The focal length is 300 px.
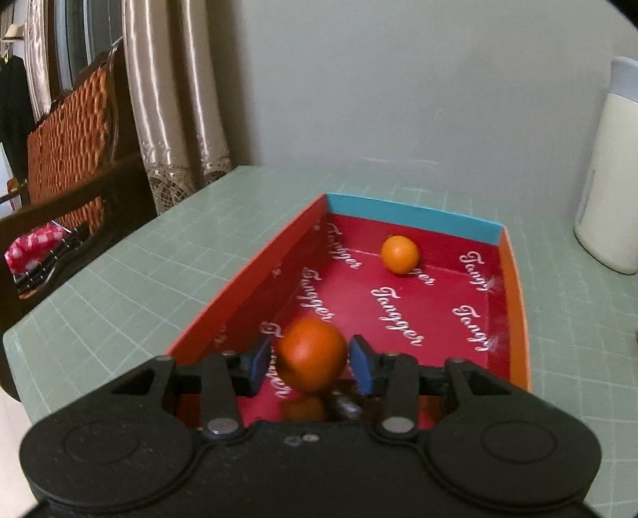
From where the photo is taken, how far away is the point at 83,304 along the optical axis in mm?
245

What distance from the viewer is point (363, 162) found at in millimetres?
485

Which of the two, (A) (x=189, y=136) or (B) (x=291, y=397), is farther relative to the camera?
(A) (x=189, y=136)

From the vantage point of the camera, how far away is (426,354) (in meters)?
0.181

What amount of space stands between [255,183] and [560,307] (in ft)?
1.486

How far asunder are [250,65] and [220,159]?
0.200m

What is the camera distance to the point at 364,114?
17.14 inches

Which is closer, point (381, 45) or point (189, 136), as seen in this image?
point (381, 45)

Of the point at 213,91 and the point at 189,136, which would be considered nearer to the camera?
the point at 213,91

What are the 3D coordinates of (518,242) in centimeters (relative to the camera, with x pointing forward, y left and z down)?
(28.4, -23.8, -3.0)

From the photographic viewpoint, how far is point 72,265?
1.683 feet

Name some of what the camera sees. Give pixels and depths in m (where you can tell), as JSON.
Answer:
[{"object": "pale green gridded mat", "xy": [119, 287], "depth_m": 0.265}, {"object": "shallow red cardboard tray", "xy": [518, 303], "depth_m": 0.139}, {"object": "blurred orange round fruit", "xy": [312, 352], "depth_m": 0.126}, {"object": "cream-coloured jug", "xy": [610, 179]}]

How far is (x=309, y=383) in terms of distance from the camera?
5.00 inches

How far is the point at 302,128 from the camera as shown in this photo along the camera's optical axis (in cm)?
50.3

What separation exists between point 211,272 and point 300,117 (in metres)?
0.360

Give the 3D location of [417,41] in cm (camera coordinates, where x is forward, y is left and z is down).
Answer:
(32.4, -15.5, -33.7)

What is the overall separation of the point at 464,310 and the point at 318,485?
20.2cm

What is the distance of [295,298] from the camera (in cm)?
23.4
